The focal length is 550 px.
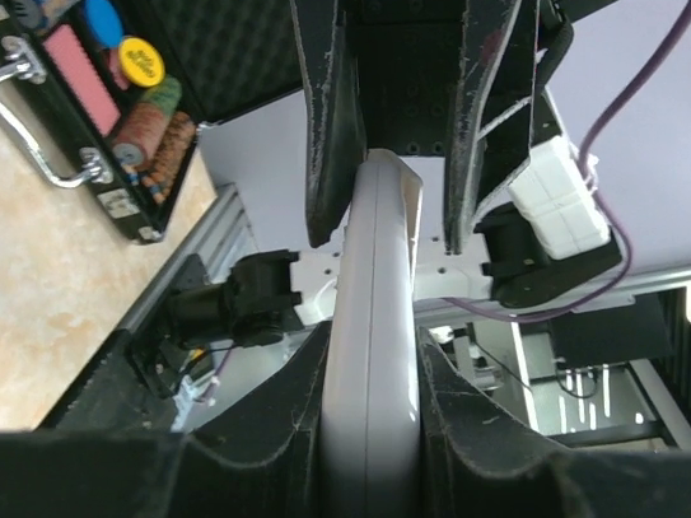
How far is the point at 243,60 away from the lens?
67.9 centimetres

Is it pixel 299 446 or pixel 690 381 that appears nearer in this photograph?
pixel 299 446

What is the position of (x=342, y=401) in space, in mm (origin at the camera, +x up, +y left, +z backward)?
(-23, 0, -88)

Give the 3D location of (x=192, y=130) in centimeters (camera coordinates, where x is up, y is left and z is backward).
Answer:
(15.1, 17.9, -65.8)

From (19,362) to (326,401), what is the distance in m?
0.384

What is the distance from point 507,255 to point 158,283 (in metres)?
0.361

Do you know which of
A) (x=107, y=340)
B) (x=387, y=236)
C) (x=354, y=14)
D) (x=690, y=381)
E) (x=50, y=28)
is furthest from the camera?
(x=690, y=381)

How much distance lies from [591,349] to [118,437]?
44.39 inches

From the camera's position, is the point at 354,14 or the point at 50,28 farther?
the point at 50,28

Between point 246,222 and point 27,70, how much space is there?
488 millimetres

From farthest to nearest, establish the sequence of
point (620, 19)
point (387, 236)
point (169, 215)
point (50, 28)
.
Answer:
1. point (620, 19)
2. point (169, 215)
3. point (50, 28)
4. point (387, 236)

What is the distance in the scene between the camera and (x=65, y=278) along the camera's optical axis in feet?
1.507

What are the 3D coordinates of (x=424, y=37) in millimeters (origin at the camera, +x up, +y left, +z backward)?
(81, -29, -200)

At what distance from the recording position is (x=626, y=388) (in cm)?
478.3

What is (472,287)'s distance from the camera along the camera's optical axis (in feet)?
1.726

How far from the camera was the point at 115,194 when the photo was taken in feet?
1.645

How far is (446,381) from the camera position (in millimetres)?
105

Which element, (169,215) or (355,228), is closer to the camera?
(355,228)

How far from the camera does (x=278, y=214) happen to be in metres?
0.890

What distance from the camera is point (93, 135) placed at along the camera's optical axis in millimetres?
466

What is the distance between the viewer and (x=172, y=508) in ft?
0.122

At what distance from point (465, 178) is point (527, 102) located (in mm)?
66

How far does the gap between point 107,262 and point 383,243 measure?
0.446m
